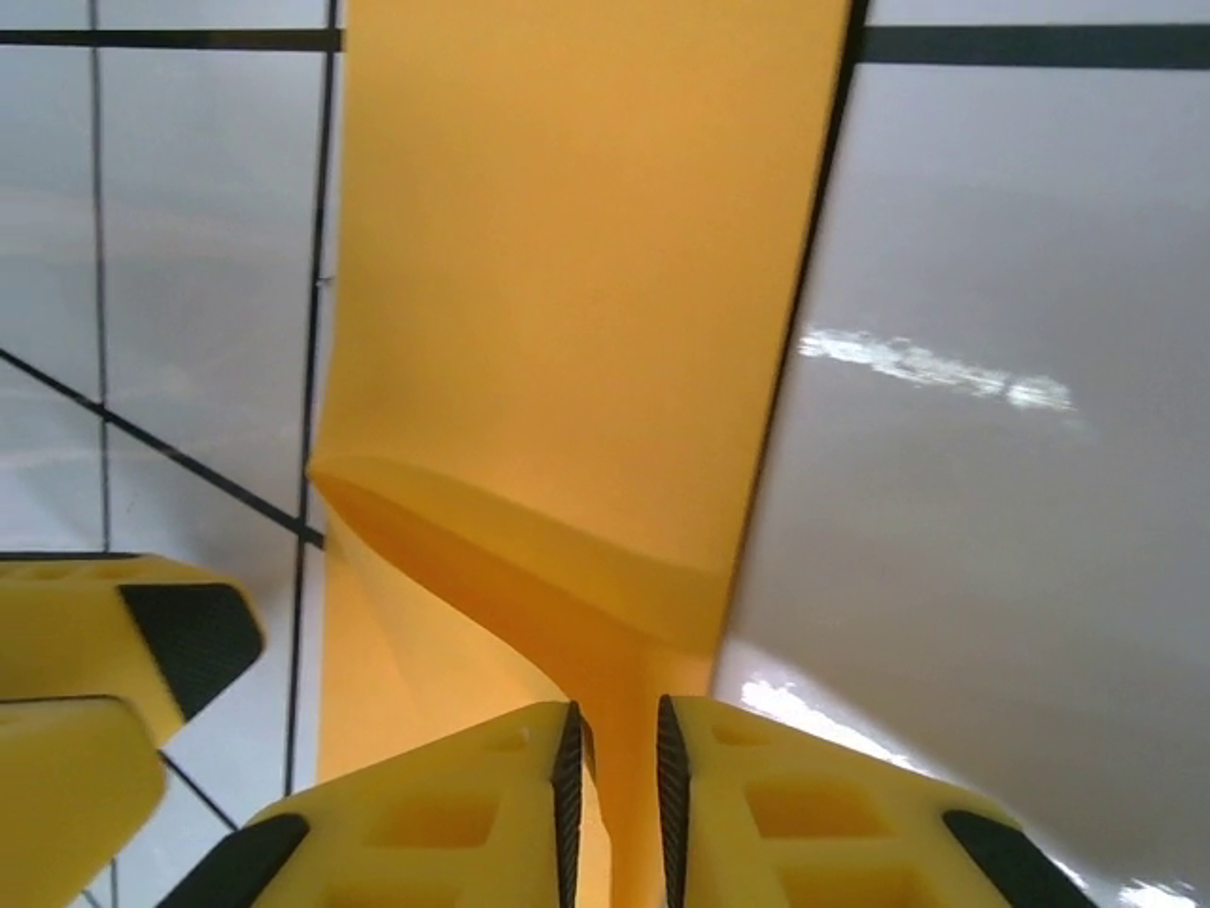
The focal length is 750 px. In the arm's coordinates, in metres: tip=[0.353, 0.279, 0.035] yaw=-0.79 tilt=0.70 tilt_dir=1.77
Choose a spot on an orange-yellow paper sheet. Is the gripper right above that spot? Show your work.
Orange-yellow paper sheet: pixel (577, 190)
Where the gripper would land: (705, 679)
Error right in the image ~ -0.020 m
Error up in the image ~ 0.073 m
Image right, in the arm's axes = (cos(yaw), sin(yaw)) = (cos(-0.79), sin(-0.79)) = (0.704, -0.710)
Image up, in the arm's axes = (-sin(yaw), cos(yaw)) = (0.710, 0.704)
Move = error right * image right + error up * image up = -0.020 * (0.704, -0.710) + 0.073 * (0.710, 0.704) = (0.038, 0.066) m
Goal = tip + move = (0.353, 0.279) + (0.038, 0.066) = (0.391, 0.345) m
Length of the move = sqrt(0.038**2 + 0.066**2) = 0.076 m
Lined up (within 0.02 m)? 0.076 >= 0.02, so no
